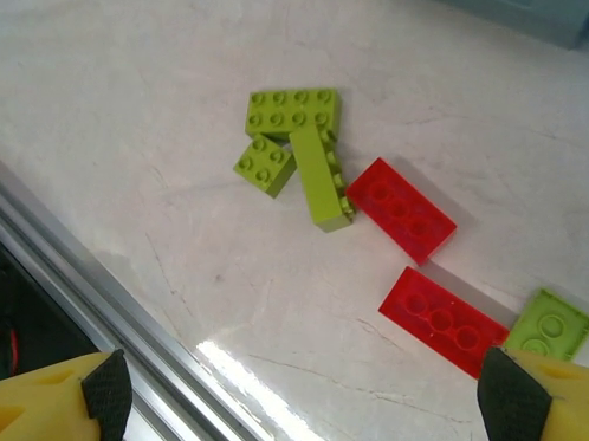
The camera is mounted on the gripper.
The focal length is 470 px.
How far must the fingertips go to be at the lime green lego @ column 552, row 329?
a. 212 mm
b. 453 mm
a.

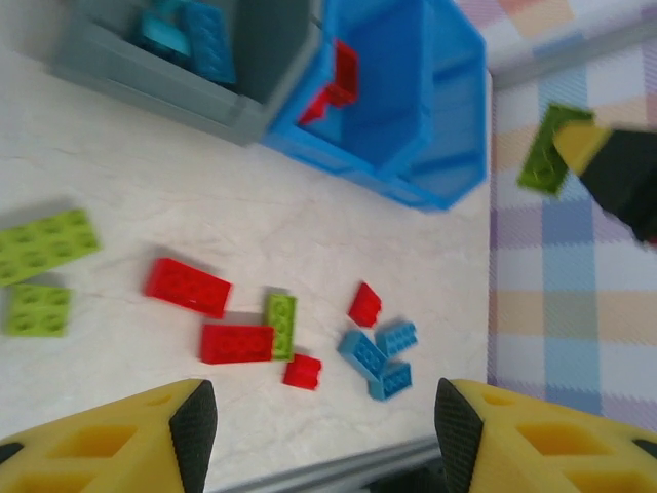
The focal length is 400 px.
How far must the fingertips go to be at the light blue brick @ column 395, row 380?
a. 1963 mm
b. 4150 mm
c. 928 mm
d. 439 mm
d.

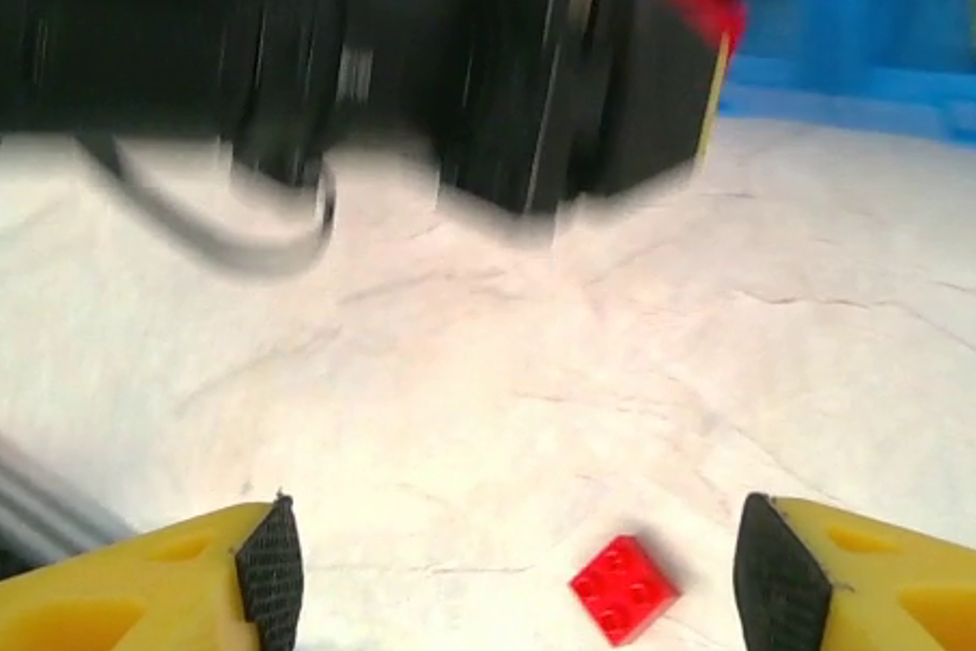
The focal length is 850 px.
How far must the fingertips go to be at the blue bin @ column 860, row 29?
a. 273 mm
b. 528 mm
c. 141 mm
a.

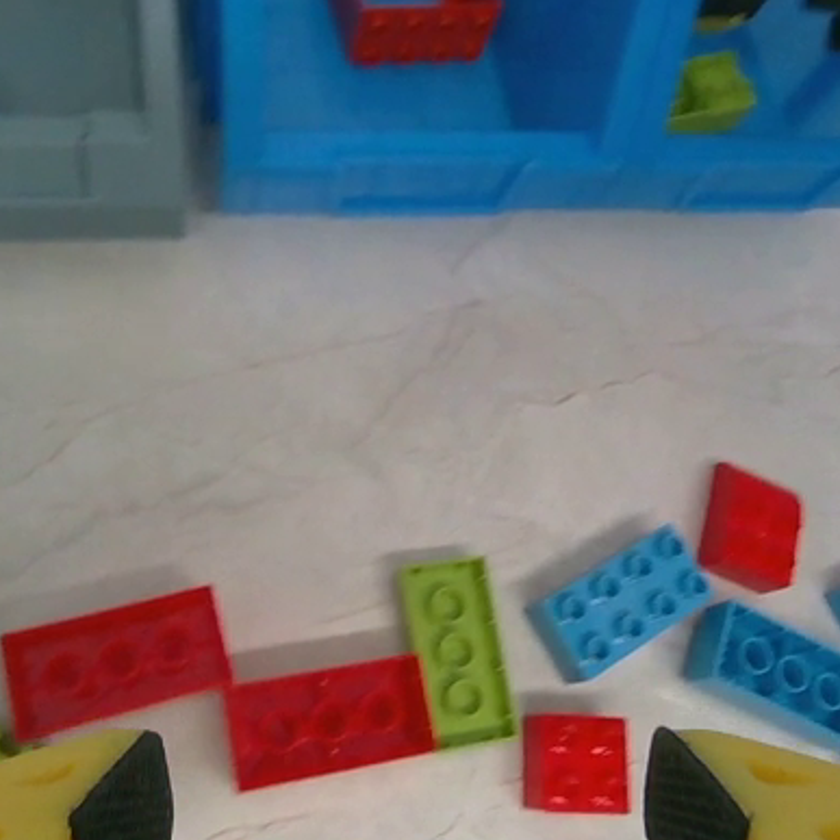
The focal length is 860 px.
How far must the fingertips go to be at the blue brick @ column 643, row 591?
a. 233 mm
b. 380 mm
a.

